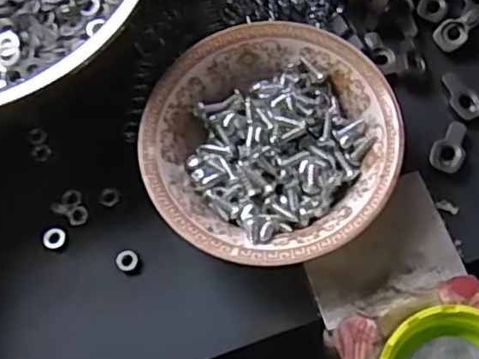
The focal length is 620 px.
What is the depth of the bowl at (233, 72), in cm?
31.1
